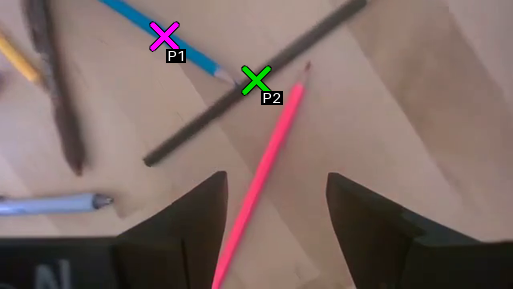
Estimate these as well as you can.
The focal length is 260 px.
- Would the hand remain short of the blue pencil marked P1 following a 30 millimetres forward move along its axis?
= Yep.
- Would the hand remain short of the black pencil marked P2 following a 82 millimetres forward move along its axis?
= Nope.
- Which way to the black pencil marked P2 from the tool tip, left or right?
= left
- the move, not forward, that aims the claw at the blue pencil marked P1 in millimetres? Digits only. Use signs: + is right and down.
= [-66, -61]
